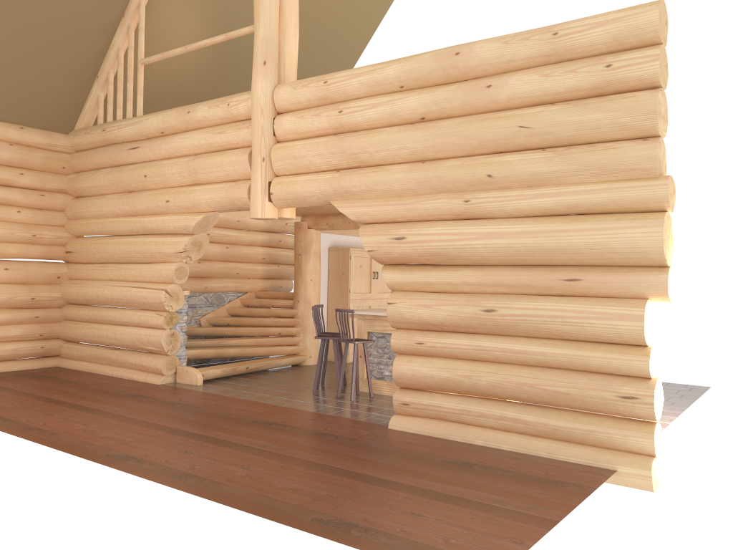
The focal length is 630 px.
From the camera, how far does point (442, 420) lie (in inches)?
286

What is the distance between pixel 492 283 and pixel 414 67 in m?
2.75

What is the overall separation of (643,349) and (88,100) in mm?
10490

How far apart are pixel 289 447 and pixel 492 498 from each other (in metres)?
2.33

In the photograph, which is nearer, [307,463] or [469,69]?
[307,463]

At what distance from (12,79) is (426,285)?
821 cm

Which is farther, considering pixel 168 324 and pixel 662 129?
pixel 168 324

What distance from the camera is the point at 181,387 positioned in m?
9.97

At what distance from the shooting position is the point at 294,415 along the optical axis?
8127 millimetres

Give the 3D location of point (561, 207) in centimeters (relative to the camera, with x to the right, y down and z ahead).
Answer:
(200, -69, 651)

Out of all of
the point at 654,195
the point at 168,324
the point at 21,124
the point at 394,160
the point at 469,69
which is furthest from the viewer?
the point at 21,124

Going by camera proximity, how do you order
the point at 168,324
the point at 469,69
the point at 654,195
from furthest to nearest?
the point at 168,324 → the point at 469,69 → the point at 654,195

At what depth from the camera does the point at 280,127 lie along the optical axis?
8873mm

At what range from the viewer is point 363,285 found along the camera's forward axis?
45.1 feet

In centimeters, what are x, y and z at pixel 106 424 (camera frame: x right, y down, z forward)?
(-306, 176, 747)

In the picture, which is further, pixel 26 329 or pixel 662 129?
pixel 26 329

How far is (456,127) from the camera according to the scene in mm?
7183

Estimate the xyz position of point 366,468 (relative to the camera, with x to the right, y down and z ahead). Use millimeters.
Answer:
(-3, 1807, 5925)

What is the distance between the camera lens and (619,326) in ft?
19.9

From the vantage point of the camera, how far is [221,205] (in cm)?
953

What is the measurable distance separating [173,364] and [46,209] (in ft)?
13.4

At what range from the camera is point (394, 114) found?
25.6ft

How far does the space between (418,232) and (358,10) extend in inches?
360
